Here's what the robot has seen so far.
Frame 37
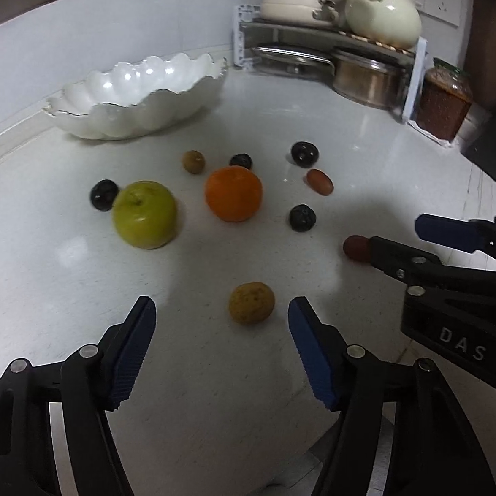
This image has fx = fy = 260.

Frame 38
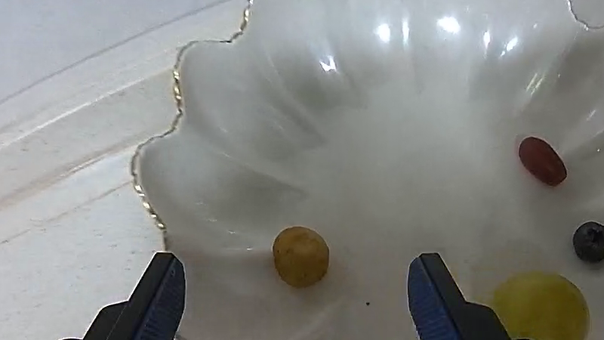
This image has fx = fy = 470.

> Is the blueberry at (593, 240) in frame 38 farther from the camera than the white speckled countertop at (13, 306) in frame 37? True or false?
True
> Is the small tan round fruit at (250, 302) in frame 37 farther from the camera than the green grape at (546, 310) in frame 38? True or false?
False
